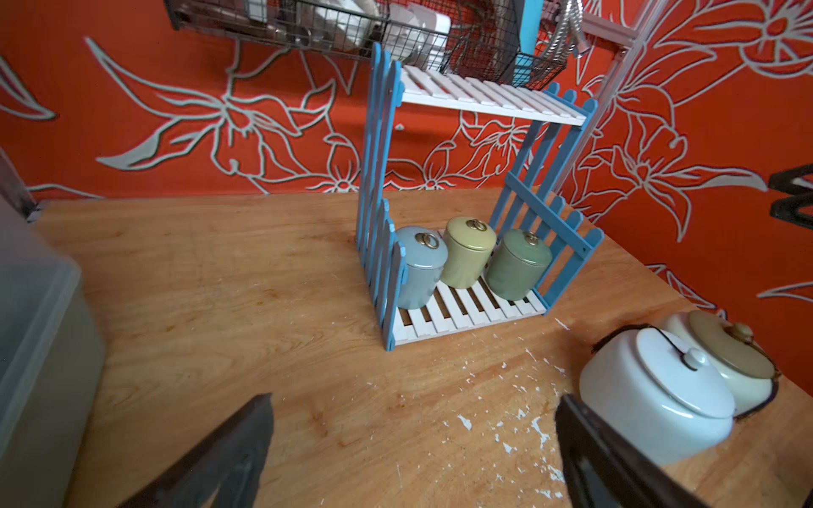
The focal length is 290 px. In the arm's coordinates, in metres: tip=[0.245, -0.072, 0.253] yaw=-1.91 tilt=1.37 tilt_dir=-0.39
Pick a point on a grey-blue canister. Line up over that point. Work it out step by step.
Grey-blue canister: at (417, 264)
Spot straight below the gripper: below the picture
Gap right in the picture ≈ 0.039 m
Gap up in the picture ≈ 0.225 m
Picture right, in the arm's axes = (cos(yaw), sin(yaw)) = (cos(-1.91), sin(-1.91)) = (-0.333, -0.943)
Picture up, in the arm's axes = (-sin(yaw), cos(yaw)) = (0.943, -0.333)
Move = gap right · picture right + gap up · picture up = 0.039 · (-0.333, -0.943) + 0.225 · (0.943, -0.333) = (0.199, -0.112) m
Goal = tip + move = (0.245, -0.072) + (0.199, -0.112) = (0.444, -0.184) m
Distance to move = √(0.199² + (-0.112)²) = 0.228 m
Lined up already (within 0.02 m)? 0.228 ≥ 0.02, so no
